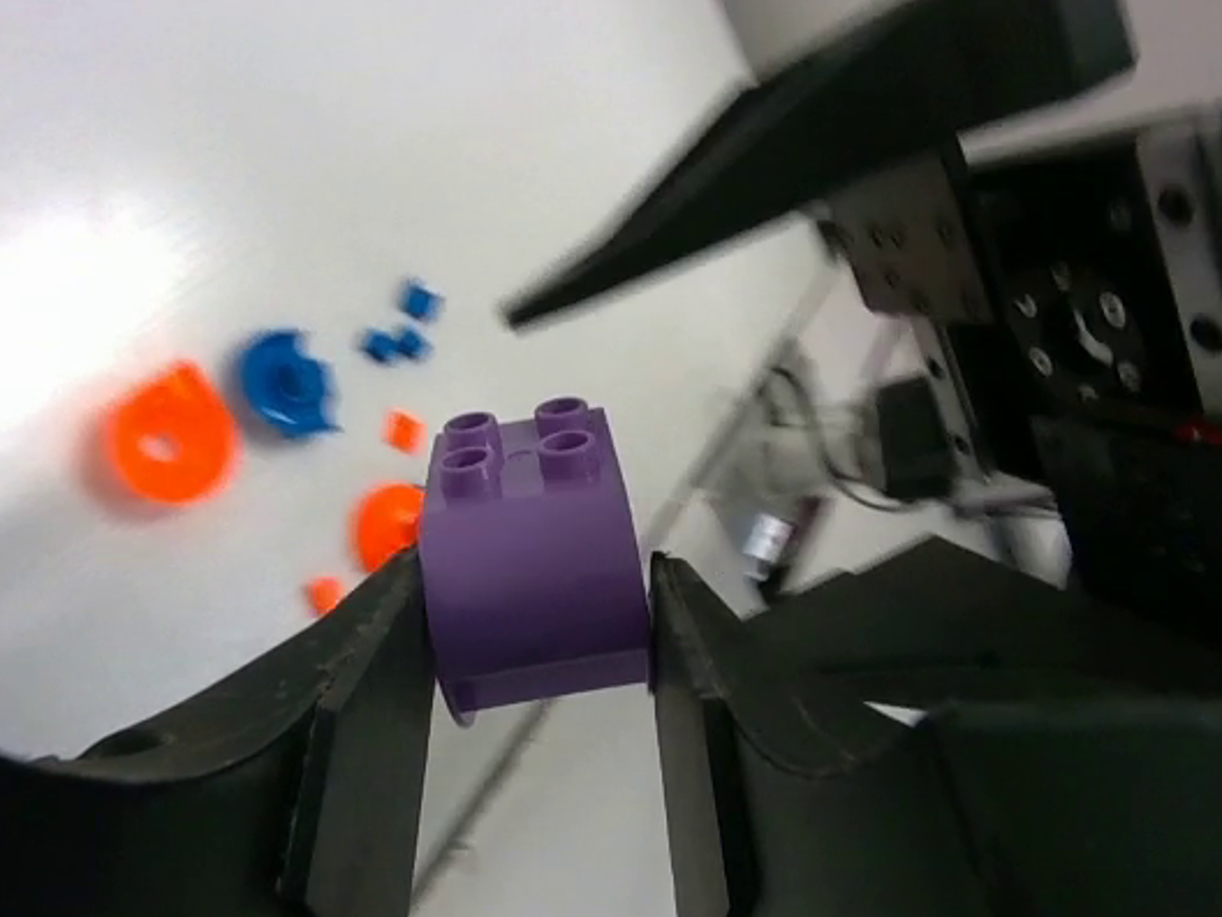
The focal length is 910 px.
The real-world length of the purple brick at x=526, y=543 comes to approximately 1.9 in.
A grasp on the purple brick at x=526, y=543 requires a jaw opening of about 1.2 in.
